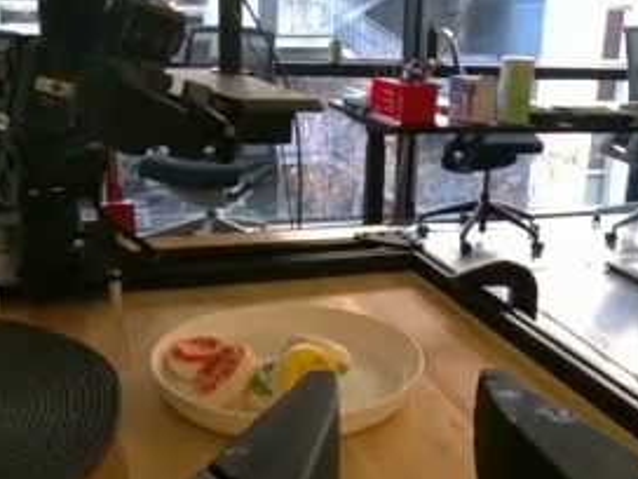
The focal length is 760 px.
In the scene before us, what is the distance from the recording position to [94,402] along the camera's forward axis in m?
0.511

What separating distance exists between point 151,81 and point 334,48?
302.8 cm

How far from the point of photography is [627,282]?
3259 millimetres

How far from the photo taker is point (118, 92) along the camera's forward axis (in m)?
0.532

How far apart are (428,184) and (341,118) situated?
541mm

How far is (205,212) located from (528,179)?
1.568 m

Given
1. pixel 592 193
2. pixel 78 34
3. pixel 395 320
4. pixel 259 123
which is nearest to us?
pixel 78 34

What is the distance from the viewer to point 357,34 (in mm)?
3504

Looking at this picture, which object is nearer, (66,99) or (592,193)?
(66,99)

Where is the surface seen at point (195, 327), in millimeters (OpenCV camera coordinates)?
(-97, 70, 603)

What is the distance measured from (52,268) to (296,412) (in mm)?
664

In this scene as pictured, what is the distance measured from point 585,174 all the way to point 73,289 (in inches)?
135.74

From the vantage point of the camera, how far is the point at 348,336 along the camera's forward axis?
24.13 inches

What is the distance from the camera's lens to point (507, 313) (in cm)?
66.4

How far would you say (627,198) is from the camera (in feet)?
12.643

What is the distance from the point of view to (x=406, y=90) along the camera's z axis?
238.3 centimetres

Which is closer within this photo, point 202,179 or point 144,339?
point 144,339

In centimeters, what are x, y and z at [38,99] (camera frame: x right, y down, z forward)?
(-19.8, -9.8, 54.6)

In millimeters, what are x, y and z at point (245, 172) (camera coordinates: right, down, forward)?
(-315, -284, 3292)

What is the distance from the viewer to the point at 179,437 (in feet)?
1.548

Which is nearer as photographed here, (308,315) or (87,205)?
(308,315)

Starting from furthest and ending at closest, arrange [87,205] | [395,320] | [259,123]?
[259,123] > [87,205] > [395,320]

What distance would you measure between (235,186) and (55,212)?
256.2cm
